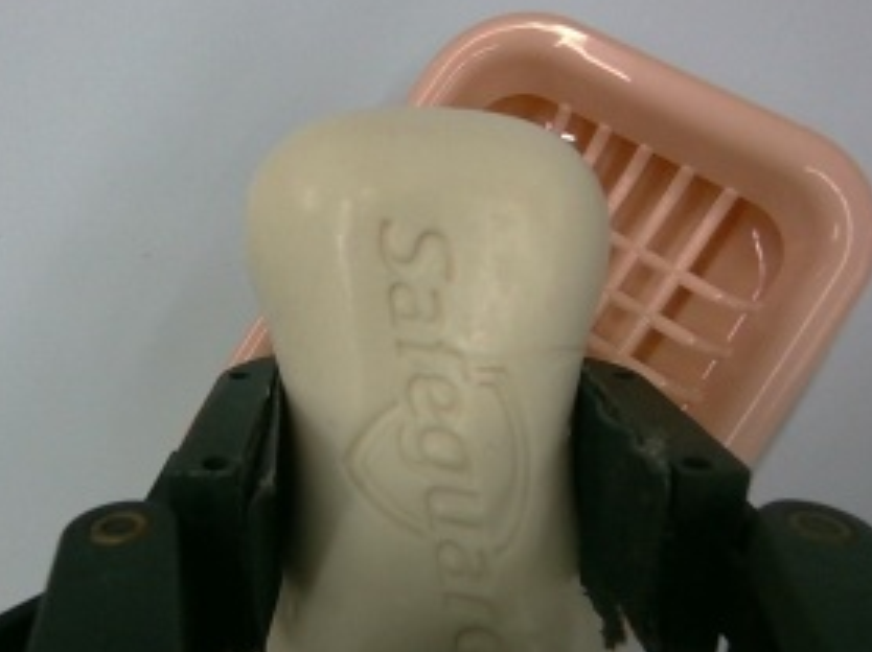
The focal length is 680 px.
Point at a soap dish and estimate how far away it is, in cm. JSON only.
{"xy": [738, 195], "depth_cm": 12.3}
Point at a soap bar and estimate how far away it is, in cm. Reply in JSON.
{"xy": [428, 242], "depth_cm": 8.0}
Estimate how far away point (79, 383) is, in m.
0.180
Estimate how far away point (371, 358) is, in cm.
8.1
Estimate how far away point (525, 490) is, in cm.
8.2
